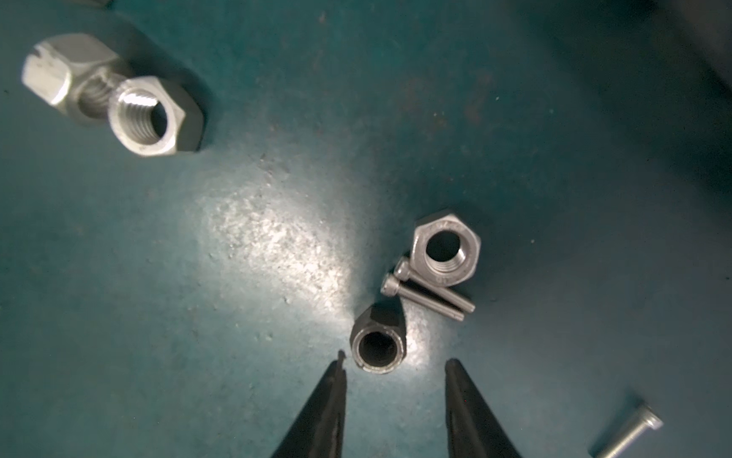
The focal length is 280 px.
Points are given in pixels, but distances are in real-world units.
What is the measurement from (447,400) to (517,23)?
121 mm

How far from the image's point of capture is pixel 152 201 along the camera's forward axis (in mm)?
126

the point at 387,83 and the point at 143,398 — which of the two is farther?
the point at 143,398

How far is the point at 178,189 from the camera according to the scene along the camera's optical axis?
0.123 metres

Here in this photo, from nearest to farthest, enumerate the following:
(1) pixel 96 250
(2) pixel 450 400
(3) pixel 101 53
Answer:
(2) pixel 450 400, (3) pixel 101 53, (1) pixel 96 250

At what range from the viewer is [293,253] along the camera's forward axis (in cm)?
12.4

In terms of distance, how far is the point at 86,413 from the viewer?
0.157m

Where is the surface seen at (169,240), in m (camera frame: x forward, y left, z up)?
(0.129, 0.082, -0.004)

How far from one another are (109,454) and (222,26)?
0.198 meters

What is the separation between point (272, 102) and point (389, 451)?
0.156 metres

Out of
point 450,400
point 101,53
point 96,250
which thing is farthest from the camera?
point 96,250

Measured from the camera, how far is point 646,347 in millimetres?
114

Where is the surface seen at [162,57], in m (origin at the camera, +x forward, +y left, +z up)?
(0.110, 0.074, 0.060)

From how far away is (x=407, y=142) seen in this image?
107 millimetres

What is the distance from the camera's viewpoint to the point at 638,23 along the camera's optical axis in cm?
8.7

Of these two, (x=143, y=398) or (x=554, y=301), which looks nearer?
(x=554, y=301)

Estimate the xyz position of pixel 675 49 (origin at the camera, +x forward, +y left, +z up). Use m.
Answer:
(0.087, -0.109, 0.059)

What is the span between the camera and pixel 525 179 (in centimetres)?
10.4

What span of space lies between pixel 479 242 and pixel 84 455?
218 mm

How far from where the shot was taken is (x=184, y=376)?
0.145m

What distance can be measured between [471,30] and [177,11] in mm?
105

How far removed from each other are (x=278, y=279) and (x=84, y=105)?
86 mm

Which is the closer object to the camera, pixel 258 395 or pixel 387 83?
pixel 387 83
